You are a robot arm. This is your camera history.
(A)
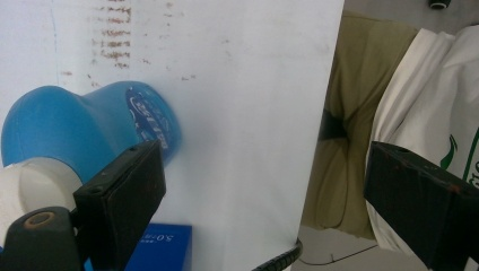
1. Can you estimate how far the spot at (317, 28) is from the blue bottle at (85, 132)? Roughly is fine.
around 25 cm
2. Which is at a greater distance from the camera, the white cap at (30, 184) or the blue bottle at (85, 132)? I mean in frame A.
the blue bottle
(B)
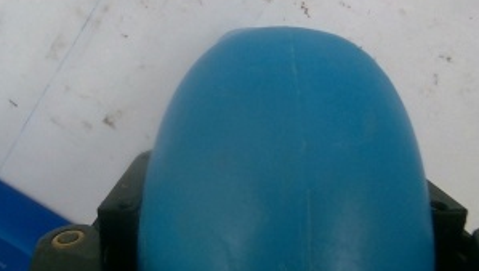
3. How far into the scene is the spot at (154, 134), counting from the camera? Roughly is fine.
around 22 cm
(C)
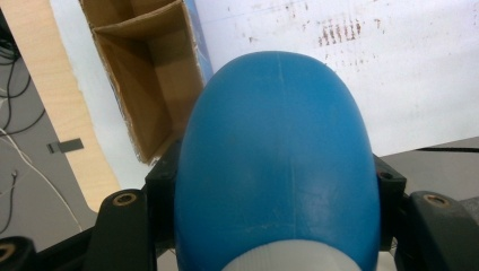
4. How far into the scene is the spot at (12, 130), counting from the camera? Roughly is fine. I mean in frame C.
around 110 cm
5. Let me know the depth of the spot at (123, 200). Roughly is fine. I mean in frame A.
around 7 cm
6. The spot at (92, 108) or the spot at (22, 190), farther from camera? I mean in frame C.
the spot at (22, 190)
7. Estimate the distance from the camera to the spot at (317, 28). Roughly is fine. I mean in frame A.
around 27 cm
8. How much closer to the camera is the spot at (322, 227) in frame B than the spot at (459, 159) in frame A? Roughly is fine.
23 cm
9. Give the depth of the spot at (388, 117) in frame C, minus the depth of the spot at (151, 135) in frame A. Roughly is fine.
26 cm
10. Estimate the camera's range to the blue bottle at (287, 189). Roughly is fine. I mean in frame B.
around 7 cm
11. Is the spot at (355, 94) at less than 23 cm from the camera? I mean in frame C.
no
